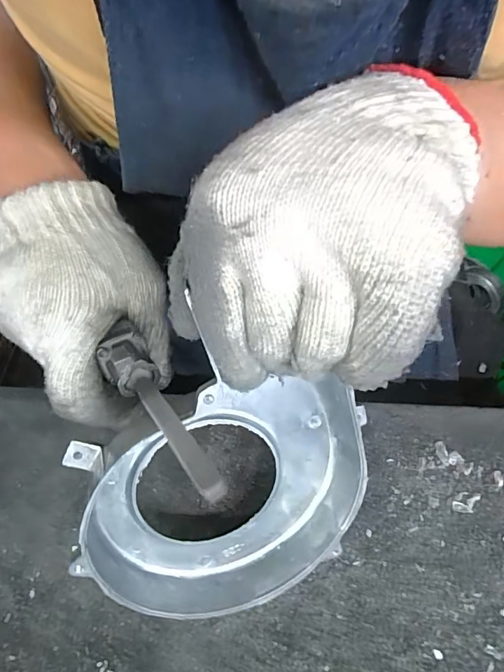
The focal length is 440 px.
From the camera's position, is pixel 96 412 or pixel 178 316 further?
pixel 96 412

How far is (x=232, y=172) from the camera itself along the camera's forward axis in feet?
0.517

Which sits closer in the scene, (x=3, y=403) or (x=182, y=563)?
(x=182, y=563)

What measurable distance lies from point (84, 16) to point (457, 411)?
1.041ft

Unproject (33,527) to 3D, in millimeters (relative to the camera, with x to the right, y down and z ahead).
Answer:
(-148, 130, 282)

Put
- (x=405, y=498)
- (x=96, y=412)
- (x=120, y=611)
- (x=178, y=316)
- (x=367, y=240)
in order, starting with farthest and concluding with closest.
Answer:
(x=405, y=498) > (x=120, y=611) > (x=96, y=412) > (x=178, y=316) > (x=367, y=240)

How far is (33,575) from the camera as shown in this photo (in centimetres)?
26.7

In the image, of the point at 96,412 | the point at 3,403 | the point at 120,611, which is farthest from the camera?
the point at 3,403

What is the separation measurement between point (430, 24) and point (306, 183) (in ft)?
0.333

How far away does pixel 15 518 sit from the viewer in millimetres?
283

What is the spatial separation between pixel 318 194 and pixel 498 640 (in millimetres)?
283

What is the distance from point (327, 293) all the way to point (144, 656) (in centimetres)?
24.7

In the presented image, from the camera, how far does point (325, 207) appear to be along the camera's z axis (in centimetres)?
14.1

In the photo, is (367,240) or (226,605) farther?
(226,605)

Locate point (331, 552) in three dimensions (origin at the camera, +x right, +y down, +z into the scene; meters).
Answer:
(0.048, 0.131, 0.255)

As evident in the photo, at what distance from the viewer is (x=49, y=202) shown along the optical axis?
0.766ft

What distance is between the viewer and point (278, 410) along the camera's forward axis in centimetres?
24.5

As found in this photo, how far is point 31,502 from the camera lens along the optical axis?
289 millimetres

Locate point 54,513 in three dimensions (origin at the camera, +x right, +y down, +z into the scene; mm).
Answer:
(-136, 122, 286)

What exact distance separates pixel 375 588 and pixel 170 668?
135 millimetres

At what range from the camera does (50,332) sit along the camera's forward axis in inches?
8.62

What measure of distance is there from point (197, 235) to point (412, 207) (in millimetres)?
73

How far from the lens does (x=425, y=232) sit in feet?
0.467
